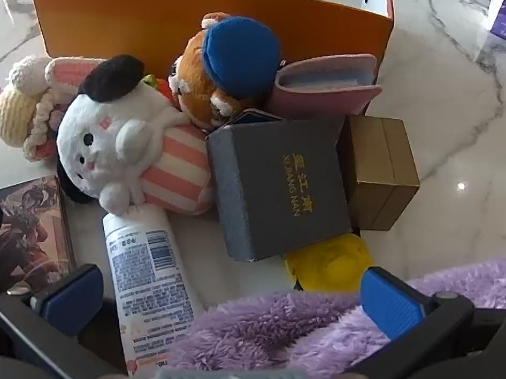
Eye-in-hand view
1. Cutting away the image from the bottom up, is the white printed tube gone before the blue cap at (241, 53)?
yes
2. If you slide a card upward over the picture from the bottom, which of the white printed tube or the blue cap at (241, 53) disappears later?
the blue cap
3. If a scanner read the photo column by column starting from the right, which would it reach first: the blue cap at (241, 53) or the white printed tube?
the blue cap
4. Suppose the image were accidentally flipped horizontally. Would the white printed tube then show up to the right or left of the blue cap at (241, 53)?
right
